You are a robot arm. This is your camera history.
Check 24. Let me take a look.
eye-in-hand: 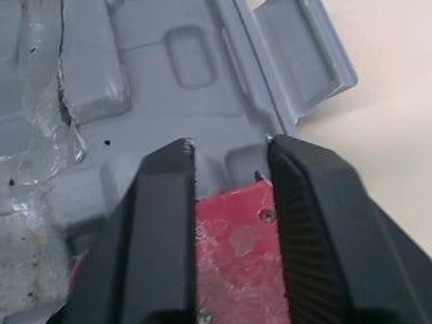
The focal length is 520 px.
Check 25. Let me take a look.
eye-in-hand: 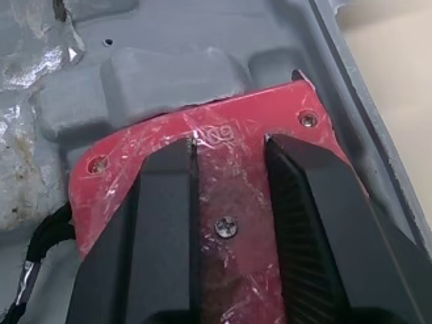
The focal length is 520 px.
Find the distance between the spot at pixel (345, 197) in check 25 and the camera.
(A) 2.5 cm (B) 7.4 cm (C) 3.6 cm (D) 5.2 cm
B

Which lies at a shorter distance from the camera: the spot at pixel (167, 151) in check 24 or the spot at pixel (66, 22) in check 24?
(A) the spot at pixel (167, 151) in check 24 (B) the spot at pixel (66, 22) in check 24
A

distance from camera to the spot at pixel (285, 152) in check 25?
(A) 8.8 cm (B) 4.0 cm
A

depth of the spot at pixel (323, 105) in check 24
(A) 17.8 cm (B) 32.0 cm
A

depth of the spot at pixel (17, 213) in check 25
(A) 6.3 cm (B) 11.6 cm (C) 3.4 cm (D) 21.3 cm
B

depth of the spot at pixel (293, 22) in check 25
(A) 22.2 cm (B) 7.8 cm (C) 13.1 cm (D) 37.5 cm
C

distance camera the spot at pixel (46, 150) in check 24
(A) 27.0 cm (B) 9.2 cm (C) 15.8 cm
C

